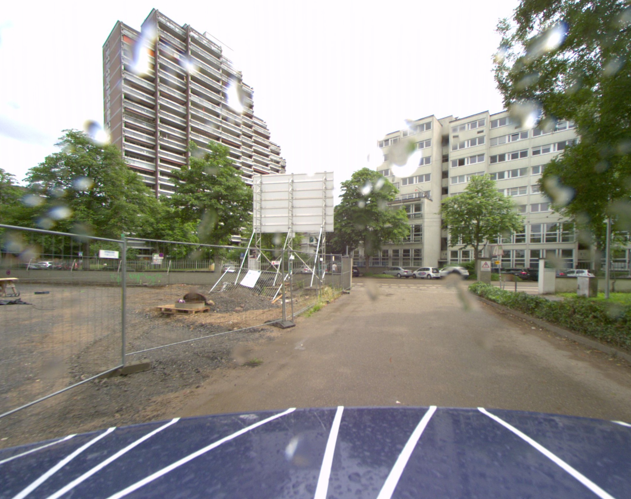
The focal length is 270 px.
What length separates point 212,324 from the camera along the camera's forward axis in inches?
294

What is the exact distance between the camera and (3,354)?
225 inches

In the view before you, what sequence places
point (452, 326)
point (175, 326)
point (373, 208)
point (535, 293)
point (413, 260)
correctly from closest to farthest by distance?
point (452, 326)
point (175, 326)
point (535, 293)
point (373, 208)
point (413, 260)

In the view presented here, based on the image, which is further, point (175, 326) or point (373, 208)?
point (373, 208)

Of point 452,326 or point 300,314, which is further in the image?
point 300,314

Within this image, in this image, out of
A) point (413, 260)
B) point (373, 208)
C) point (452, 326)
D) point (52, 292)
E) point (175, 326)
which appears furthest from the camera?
point (413, 260)

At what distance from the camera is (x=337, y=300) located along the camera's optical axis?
1241cm

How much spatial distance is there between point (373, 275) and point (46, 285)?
30288 mm

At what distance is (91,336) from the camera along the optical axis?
6971mm

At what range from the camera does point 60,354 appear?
224 inches

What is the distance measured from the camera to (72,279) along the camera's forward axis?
21559mm

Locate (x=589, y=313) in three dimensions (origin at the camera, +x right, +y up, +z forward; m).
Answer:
(5.14, -1.19, 4.56)

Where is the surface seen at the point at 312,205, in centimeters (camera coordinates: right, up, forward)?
(-4, 251, 1624)

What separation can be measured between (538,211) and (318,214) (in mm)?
38887

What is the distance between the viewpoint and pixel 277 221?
16858 mm

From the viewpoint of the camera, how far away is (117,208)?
25260 millimetres

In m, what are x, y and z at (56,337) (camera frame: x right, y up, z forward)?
(-5.97, -2.08, 6.89)

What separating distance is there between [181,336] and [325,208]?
10.9 metres

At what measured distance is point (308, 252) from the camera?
153 ft

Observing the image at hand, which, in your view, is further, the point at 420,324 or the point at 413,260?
the point at 413,260

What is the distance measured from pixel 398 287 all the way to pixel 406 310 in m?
11.9

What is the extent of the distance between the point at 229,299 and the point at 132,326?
9.50 ft

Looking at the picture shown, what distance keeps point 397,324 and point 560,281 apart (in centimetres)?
1134
